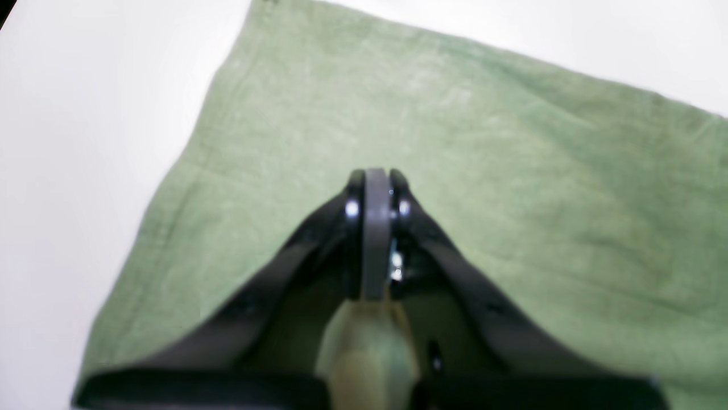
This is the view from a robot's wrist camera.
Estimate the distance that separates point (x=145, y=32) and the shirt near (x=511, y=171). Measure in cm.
About 27.8 cm, straight-line.
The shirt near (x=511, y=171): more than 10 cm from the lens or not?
yes
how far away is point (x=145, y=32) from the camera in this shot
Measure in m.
It's 0.230 m away.
